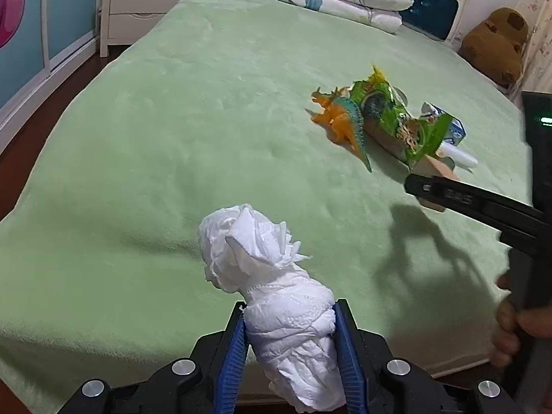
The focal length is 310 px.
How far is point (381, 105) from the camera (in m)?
0.308
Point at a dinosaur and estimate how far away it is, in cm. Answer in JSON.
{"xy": [341, 114], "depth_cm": 32.4}
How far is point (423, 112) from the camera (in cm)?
42.6
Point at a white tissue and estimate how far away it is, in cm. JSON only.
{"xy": [250, 253], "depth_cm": 10.3}
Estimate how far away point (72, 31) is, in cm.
100.5
